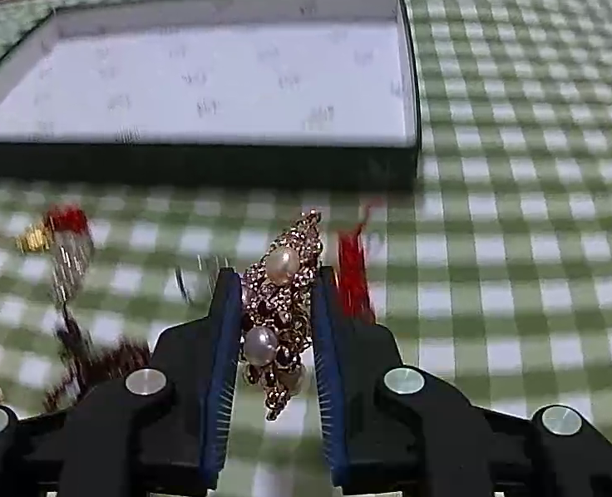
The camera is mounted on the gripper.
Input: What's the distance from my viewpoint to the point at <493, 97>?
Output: 0.322 meters
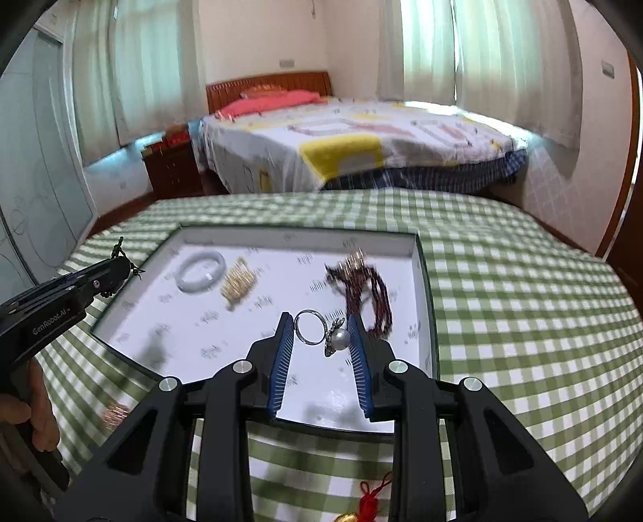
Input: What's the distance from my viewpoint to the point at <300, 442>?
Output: 0.138 meters
